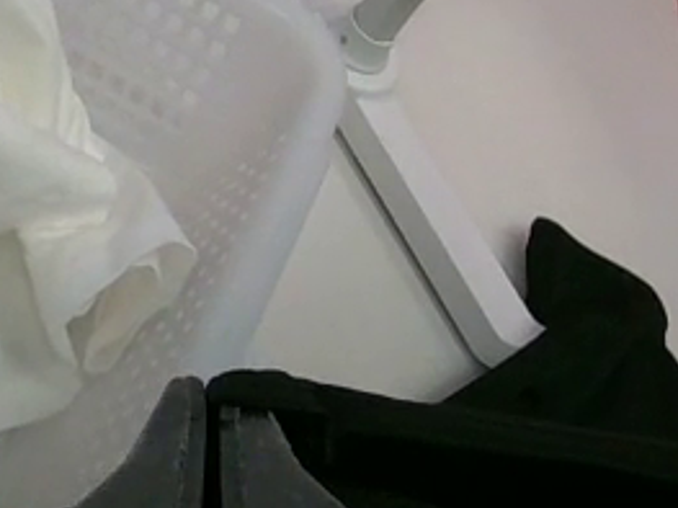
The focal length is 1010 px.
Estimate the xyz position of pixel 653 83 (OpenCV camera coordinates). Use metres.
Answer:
(0.198, -0.108, 0.664)

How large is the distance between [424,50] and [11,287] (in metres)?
0.301

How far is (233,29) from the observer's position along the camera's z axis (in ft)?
1.335

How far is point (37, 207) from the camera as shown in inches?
13.94

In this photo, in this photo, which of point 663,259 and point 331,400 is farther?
point 663,259

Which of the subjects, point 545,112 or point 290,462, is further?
point 545,112

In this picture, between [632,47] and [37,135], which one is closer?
[37,135]

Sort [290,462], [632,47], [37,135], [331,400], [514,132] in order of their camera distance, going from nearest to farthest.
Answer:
1. [290,462]
2. [331,400]
3. [37,135]
4. [514,132]
5. [632,47]

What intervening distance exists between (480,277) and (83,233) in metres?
0.206

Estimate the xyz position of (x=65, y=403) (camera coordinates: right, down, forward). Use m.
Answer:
(-0.106, 0.058, 0.381)

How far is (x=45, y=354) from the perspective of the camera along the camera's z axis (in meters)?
0.374

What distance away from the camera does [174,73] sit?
0.423m

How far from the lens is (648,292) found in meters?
0.539

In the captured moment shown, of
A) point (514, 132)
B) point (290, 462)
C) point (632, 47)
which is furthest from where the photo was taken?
point (632, 47)

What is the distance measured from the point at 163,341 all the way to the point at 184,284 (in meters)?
0.027

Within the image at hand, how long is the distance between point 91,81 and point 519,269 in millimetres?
241

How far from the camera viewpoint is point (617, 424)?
1.654ft

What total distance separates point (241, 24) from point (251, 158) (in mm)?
55

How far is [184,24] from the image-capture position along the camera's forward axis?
410 millimetres

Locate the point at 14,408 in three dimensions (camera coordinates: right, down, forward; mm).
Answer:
(-124, 59, 372)

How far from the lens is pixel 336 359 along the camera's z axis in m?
0.461

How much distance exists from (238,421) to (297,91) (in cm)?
28.1

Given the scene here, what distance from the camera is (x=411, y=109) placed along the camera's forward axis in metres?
0.558
